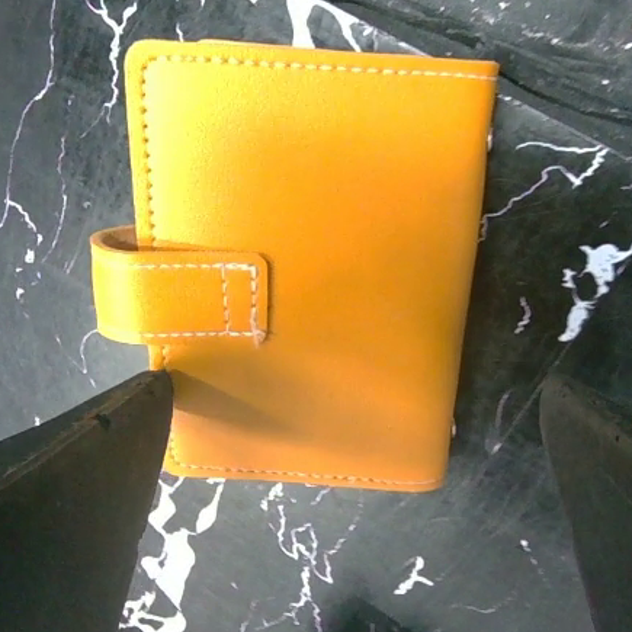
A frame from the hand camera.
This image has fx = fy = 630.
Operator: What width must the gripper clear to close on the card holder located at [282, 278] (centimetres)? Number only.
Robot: 8.2
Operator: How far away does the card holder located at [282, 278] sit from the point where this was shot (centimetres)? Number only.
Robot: 13.6
